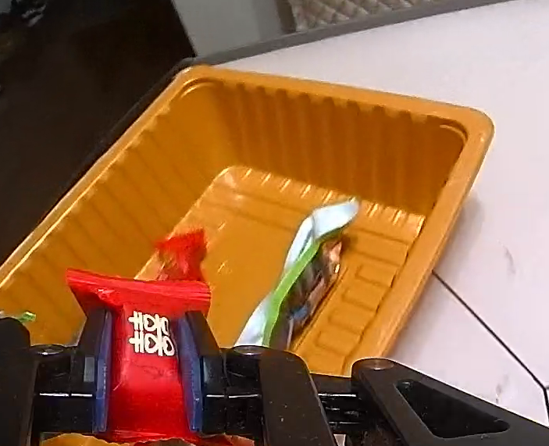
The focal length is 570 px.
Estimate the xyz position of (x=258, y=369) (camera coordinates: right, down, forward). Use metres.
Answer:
(-0.002, 0.025, 0.097)

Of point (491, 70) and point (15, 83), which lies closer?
point (491, 70)

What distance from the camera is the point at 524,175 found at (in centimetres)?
34.4

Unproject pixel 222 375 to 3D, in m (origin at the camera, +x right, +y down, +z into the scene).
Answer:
(-0.009, 0.027, 0.102)

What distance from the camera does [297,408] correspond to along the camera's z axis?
0.081m

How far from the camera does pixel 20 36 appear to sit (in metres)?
2.487

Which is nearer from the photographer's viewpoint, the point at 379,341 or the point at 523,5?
the point at 379,341

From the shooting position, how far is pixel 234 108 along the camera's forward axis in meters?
0.382

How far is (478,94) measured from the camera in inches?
15.76

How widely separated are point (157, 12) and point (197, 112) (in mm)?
2099

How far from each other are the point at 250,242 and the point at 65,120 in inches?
69.51

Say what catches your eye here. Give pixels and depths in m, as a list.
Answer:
- red snack packet (147, 347): 0.116 m
- orange ribbed tray (451, 144): 0.302 m
- white-green packet (295, 264): 0.303 m
- red candy (182, 254): 0.348 m

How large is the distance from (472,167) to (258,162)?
6.59 inches

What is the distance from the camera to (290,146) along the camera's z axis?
37.2cm

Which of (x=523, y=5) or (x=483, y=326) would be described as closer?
(x=483, y=326)

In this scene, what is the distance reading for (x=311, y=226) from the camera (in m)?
0.322

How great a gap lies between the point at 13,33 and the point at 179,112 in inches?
99.33

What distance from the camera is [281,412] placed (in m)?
0.080
